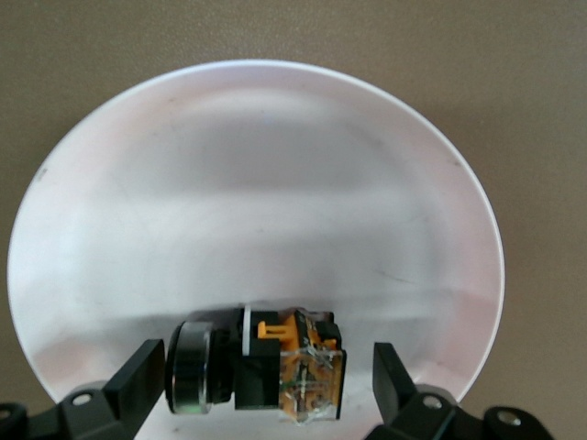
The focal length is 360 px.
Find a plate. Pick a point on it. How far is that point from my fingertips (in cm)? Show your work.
Where the fingertips would meet: at (272, 350), depth: about 16.4 cm
Plate: at (260, 183), depth: about 13.5 cm
Ahead = object depth - fingertip depth = 13.5 - 16.4 = -2.9 cm
Right of the fingertips: about -0.3 cm
Down from the fingertips: about -7.4 cm
Straight-line distance = sqrt(ahead^2 + right^2 + down^2) = sqrt((-2.9)^2 + (-0.3)^2 + (-7.4)^2) = 8.0 cm
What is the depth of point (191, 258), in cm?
14.4
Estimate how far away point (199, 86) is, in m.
0.11
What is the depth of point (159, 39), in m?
0.12
